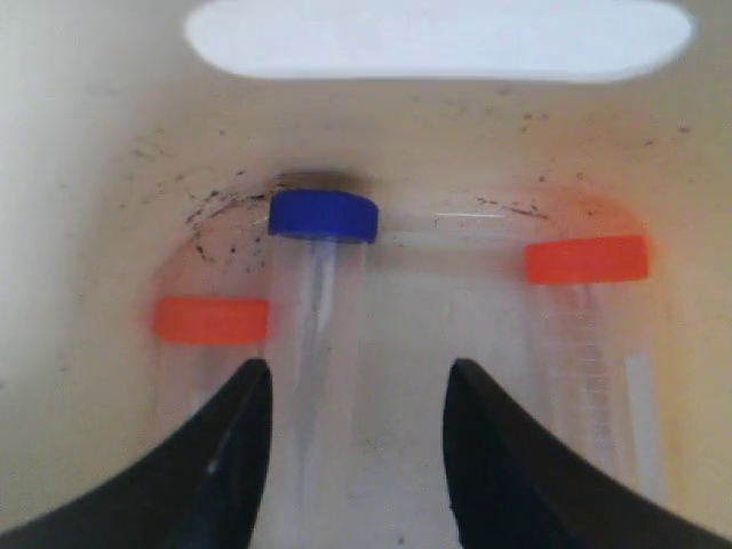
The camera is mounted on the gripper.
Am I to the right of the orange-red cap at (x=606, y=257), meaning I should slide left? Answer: No
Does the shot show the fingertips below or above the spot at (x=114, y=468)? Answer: The fingertips appear above the spot at (x=114, y=468) in the shot.
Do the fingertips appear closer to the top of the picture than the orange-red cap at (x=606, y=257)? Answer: No.
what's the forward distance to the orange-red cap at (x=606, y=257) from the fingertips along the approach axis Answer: Approx. 5.5 cm.
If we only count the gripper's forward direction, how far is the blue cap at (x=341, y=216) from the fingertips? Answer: 5.7 cm along the approach axis.
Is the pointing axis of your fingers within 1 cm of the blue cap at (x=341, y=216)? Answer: No
